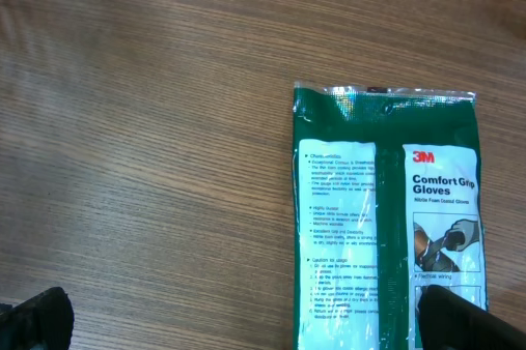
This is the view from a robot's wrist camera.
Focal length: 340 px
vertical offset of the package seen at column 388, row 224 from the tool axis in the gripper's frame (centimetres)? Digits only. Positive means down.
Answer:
4.7
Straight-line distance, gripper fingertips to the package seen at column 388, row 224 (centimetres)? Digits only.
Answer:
15.7
